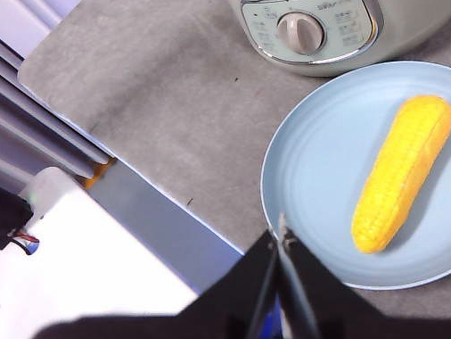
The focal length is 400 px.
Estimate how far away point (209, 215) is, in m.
0.381
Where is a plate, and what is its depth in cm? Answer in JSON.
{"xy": [322, 152], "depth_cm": 36.2}
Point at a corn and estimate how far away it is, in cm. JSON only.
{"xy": [421, 128], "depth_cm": 29.5}
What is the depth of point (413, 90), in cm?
35.2
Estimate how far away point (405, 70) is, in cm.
35.2
